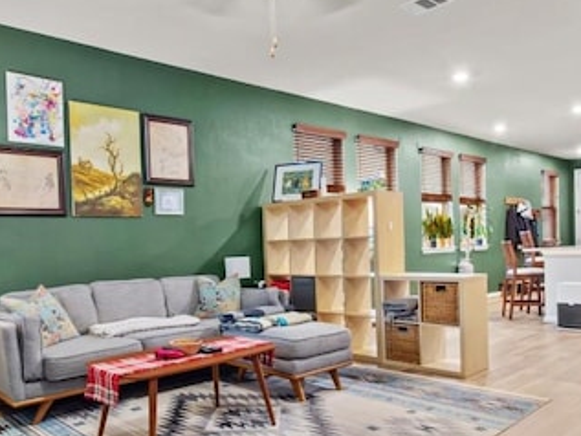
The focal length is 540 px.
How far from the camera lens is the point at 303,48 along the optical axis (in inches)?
193

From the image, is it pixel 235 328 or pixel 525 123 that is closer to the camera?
pixel 235 328

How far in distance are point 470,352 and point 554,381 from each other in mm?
619

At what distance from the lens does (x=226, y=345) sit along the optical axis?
3301mm

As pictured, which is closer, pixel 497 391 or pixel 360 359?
pixel 497 391

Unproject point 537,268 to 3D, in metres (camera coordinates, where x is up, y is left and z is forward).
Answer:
(-0.76, -3.62, 8.05)

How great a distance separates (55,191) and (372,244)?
268 centimetres

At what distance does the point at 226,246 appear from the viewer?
5.59 meters

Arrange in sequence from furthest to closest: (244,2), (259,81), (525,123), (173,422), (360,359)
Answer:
(525,123), (259,81), (360,359), (244,2), (173,422)

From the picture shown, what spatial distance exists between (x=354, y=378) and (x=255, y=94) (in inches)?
128

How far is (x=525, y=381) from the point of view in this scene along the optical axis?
13.3 feet

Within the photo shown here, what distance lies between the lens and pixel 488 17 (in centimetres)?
435

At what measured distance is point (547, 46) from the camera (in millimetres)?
5066

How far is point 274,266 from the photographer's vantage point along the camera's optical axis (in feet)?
18.6

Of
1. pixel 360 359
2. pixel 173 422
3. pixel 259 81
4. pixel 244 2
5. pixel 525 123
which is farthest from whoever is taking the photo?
pixel 525 123

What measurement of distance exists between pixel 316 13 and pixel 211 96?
5.78ft

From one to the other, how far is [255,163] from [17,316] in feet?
10.3

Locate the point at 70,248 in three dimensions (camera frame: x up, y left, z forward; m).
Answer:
(-0.26, 1.83, 4.44)

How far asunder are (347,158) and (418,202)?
65.6 inches

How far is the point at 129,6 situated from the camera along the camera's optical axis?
393cm

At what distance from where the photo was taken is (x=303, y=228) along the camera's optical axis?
5445 millimetres

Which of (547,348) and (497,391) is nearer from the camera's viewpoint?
(497,391)

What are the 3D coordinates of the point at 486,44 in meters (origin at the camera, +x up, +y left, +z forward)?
(1.51, -1.72, 4.97)
